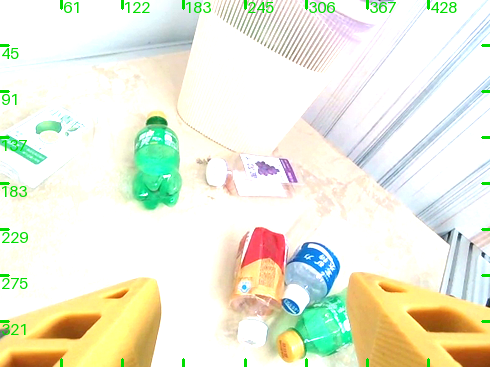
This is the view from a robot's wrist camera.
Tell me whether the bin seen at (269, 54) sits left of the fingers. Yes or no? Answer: No.
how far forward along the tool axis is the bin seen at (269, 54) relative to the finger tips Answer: Still 0.395 m.
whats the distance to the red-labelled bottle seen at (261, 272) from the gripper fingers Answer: About 0.292 m.
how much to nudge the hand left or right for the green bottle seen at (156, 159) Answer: 0.121 m to the left, roughly.
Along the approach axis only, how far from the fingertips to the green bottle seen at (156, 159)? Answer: About 0.314 m.
